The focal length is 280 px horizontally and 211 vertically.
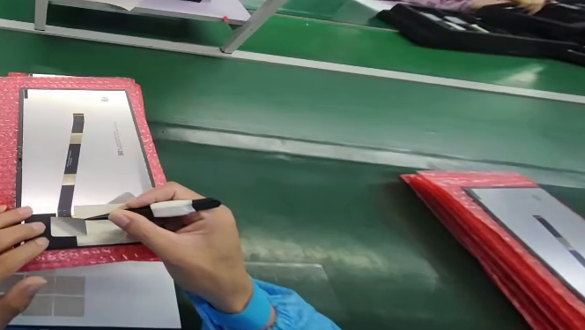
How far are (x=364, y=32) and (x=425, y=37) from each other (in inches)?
6.17

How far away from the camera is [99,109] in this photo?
12.32 inches

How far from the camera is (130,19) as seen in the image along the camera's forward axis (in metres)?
0.667

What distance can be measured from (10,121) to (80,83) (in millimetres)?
124

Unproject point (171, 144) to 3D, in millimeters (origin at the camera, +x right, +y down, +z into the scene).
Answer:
(-149, -27, 500)

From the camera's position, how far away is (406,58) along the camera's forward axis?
1.507m

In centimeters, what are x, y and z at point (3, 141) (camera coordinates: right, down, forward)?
(-25.8, -0.8, 22.0)

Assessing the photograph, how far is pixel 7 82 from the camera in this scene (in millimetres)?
239

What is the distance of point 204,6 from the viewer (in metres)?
0.636

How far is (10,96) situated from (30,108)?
3.7 centimetres

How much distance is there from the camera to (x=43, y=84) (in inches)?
10.67

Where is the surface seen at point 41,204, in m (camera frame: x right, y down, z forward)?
(-0.198, 0.072, 0.232)

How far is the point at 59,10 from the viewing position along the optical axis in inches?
20.58

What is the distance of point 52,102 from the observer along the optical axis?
0.892 feet

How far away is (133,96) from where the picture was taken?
1.173 feet

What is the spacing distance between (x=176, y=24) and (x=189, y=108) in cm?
37.3

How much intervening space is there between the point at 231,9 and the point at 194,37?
0.167 m
